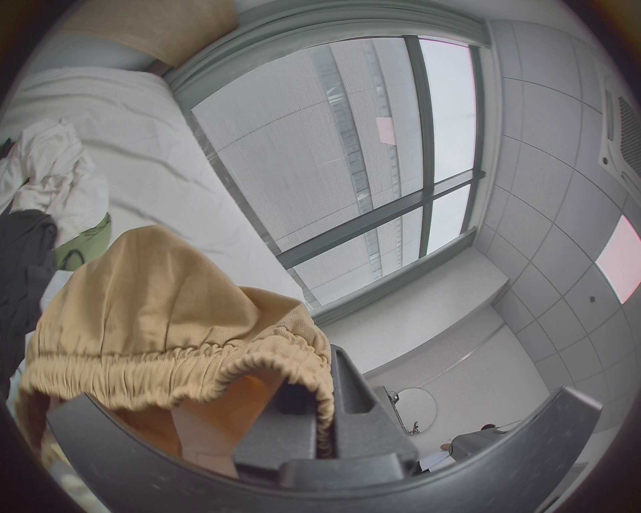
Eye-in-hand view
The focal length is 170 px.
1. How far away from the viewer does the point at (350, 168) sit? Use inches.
Looks like 50.0 in.
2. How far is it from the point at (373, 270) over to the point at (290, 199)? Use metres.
1.292 m or so.
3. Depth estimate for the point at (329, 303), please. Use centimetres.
I'd estimate 203.8 cm.
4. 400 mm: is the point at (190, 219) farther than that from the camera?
Yep.
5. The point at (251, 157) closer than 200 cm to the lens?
Yep.
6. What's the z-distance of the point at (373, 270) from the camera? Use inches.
It's about 80.1 in away.
